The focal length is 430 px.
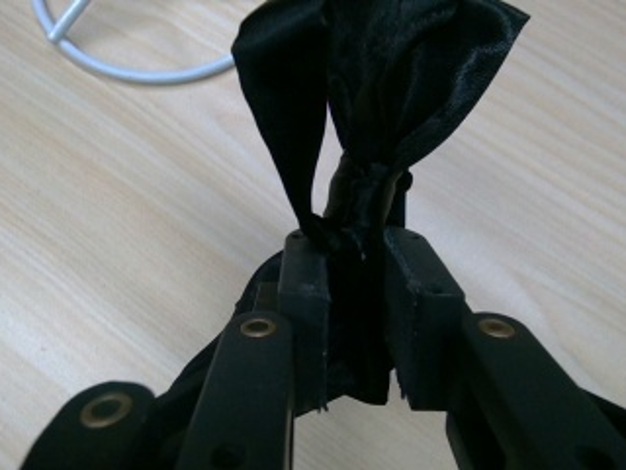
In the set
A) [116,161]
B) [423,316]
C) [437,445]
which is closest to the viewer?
[423,316]

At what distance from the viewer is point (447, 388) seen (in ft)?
0.25

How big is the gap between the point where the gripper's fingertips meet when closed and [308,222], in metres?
0.03

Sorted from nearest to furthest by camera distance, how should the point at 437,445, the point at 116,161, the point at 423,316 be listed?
the point at 423,316
the point at 437,445
the point at 116,161

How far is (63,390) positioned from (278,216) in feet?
0.37

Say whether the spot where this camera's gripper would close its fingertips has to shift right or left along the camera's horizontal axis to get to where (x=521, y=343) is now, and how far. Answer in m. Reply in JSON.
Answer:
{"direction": "right", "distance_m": 0.024}

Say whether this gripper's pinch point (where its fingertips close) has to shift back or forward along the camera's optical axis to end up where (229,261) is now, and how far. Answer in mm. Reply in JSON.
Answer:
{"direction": "forward", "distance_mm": 75}

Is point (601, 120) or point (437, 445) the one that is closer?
point (437, 445)

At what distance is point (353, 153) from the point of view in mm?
87

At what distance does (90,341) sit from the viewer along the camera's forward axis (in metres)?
0.18

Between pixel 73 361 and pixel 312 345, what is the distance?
14.1cm

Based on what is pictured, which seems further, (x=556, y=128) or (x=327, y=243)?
(x=556, y=128)

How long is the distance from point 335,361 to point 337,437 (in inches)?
3.70

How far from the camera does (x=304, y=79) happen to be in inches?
3.02

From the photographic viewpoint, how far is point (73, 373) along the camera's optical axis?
0.17 metres

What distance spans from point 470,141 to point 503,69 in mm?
48

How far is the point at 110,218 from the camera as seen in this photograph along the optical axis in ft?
0.62

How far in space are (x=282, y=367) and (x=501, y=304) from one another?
153 millimetres

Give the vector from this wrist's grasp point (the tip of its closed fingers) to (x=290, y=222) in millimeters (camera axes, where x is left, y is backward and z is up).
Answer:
(19, -81, 12)

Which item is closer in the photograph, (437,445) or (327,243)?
(327,243)

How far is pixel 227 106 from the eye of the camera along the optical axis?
208 mm

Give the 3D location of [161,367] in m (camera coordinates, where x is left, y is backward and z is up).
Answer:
(0.062, -0.174, -0.054)

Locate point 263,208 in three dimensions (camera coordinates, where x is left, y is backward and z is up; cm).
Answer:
(2.3, -19.4, 1.2)

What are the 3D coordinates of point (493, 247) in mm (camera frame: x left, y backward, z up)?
(-83, -194, -6)

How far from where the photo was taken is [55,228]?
7.41 inches

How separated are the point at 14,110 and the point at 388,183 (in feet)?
0.67

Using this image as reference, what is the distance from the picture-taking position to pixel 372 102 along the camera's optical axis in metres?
0.08
